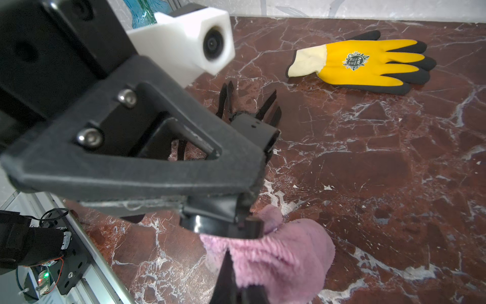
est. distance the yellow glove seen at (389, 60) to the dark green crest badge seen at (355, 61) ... 0.054 m
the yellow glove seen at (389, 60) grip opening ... 0.098 m
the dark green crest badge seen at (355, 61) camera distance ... 0.332 m
